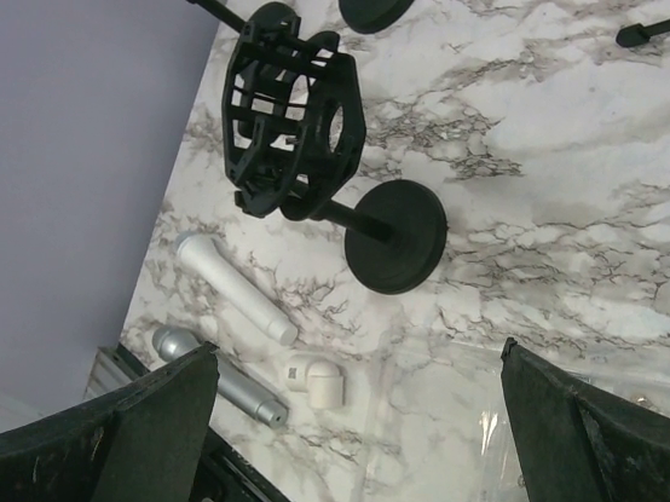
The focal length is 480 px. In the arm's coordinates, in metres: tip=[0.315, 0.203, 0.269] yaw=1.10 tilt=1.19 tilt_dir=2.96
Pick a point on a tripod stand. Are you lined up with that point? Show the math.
Tripod stand: pixel (636, 35)
Going straight down, the gripper lands at: (569, 380)
Error right in the image: about 0.076 m
Error up in the image: about 0.245 m
Image right, in the arm's axes = (cos(yaw), sin(yaw)) = (cos(1.10), sin(1.10)) = (0.454, 0.891)
Image up, in the arm's axes = (-sin(yaw), cos(yaw)) = (-0.891, 0.454)
Move = error right * image right + error up * image up = 0.076 * (0.454, 0.891) + 0.245 * (-0.891, 0.454) = (-0.184, 0.179) m
New position = tip + move = (0.315, 0.203) + (-0.184, 0.179) = (0.131, 0.382) m
Length of the move = sqrt((-0.184)^2 + 0.179^2) = 0.257 m
Lined up (within 0.02 m)? 0.257 >= 0.02, so no
